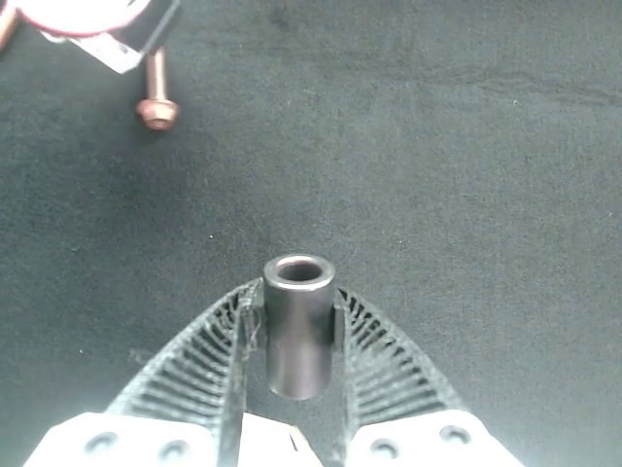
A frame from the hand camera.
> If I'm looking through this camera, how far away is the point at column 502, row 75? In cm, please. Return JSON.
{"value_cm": 27.8}
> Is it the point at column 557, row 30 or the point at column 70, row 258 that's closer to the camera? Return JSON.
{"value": "point at column 70, row 258"}
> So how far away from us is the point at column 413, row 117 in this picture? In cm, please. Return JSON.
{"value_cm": 26.6}
